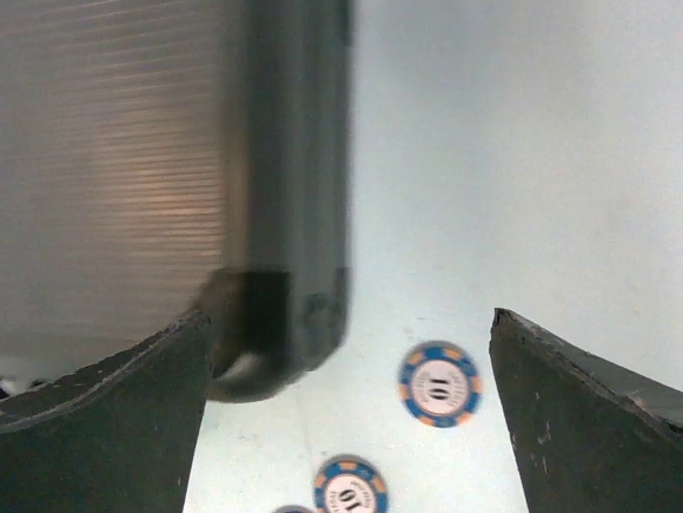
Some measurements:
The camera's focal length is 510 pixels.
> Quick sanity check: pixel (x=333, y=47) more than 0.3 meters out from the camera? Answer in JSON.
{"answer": false}
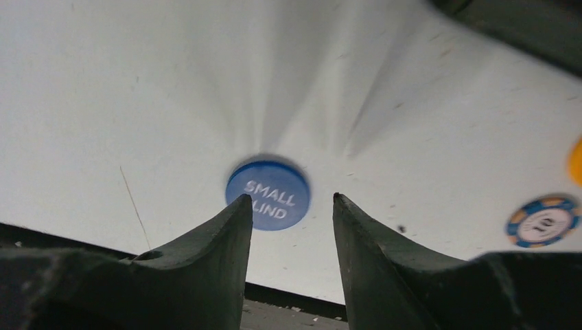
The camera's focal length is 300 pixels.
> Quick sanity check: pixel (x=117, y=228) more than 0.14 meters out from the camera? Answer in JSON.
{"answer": true}
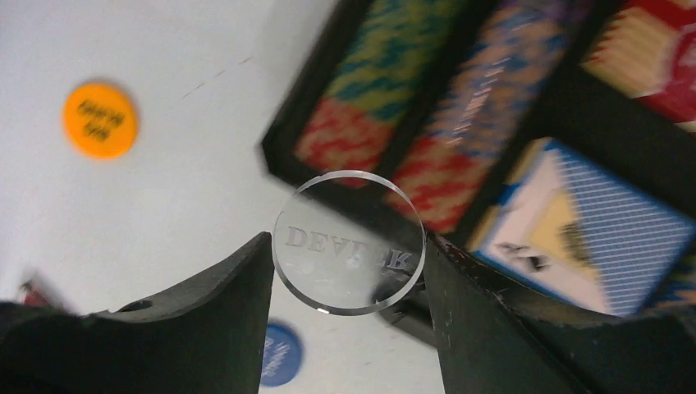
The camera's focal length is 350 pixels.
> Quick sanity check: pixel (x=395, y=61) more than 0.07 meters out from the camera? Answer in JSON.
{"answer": true}
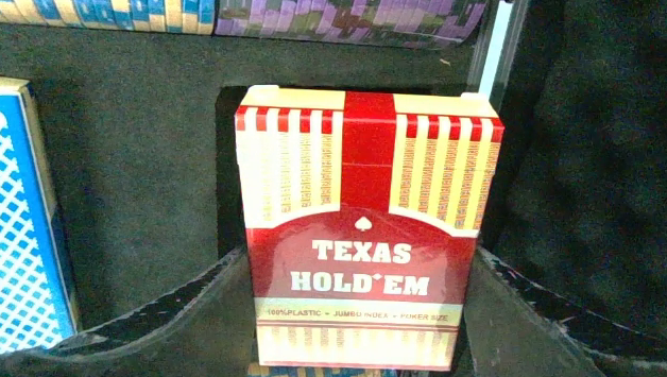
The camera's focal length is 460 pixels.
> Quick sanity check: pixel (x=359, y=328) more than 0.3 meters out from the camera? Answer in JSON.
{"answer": false}
